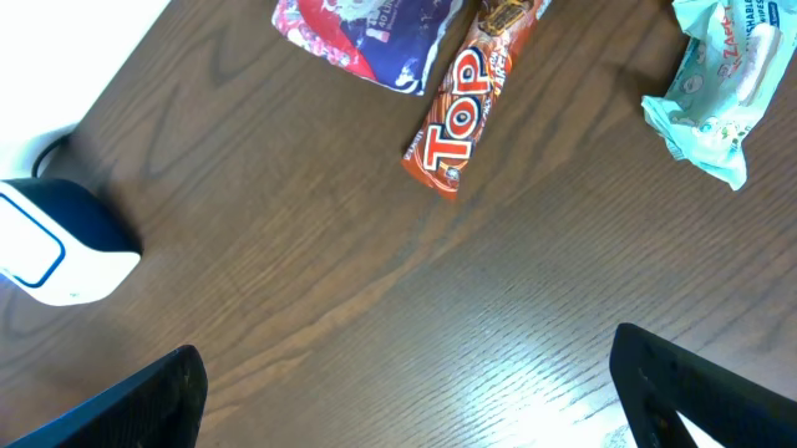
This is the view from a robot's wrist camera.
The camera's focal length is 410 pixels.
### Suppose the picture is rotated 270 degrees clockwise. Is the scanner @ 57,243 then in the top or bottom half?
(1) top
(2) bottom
2

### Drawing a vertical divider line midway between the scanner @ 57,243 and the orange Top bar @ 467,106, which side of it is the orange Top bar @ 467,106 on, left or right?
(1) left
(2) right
2

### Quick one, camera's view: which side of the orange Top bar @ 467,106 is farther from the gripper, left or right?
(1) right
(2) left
1

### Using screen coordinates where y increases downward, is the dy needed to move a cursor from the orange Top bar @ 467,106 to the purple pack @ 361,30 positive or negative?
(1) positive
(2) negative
2

